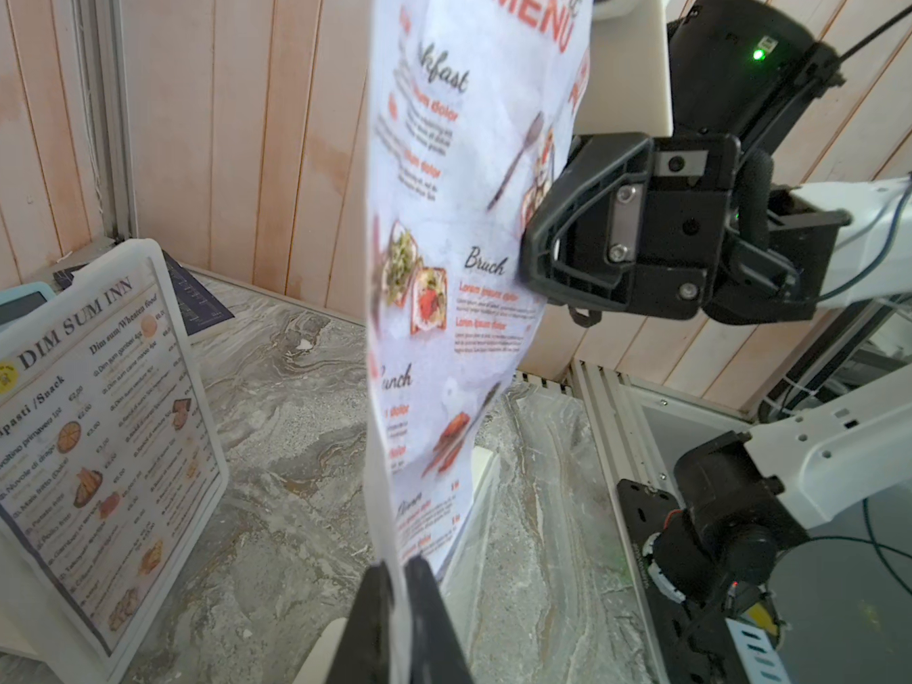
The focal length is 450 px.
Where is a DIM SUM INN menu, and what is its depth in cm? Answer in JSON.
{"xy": [78, 429], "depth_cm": 24.2}
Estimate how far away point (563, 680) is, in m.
0.352
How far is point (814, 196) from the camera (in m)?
0.250
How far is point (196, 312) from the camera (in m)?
0.547
